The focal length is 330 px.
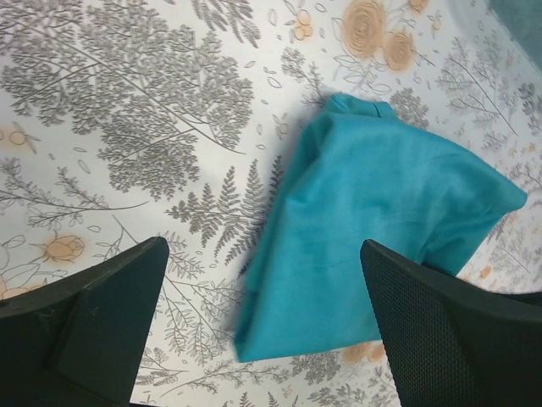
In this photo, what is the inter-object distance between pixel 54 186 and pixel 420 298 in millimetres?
188

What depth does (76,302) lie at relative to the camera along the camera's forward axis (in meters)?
0.081

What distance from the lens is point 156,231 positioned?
0.220 metres

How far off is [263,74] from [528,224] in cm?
46.2

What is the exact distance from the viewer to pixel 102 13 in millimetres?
166

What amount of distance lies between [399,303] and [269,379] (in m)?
0.262

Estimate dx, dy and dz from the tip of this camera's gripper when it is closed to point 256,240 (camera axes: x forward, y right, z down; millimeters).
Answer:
(109, -5, 8)

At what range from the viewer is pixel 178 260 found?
0.769 ft

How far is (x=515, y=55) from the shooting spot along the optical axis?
32.2 cm

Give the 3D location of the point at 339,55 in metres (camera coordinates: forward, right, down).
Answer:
(0.235, 0.053, -0.107)

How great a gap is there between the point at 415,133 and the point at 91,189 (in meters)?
0.236

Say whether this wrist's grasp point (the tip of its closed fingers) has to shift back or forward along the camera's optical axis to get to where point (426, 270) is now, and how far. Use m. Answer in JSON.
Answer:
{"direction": "back", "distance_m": 0.045}

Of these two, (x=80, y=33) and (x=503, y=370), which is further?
(x=80, y=33)

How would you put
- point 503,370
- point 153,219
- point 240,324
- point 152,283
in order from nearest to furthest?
point 503,370 → point 152,283 → point 153,219 → point 240,324

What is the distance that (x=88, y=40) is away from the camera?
168mm

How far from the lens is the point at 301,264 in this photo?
0.868ft

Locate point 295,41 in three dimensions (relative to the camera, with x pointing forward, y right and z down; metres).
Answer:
(0.217, 0.020, -0.108)

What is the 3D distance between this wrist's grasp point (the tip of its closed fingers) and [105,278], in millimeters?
70

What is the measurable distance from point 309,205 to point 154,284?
137mm

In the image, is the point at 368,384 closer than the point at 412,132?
No

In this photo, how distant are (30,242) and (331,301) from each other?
0.232 meters

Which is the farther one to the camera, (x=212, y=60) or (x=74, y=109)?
(x=212, y=60)

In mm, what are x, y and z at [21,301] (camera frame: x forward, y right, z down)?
(77, -57, 22)

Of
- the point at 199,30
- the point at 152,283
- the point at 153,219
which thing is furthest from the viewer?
the point at 153,219

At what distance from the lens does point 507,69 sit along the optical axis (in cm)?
32.5

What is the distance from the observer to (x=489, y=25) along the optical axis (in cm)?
29.1

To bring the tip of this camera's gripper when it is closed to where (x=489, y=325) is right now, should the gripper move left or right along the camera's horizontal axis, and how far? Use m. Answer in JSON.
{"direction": "right", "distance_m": 0.045}
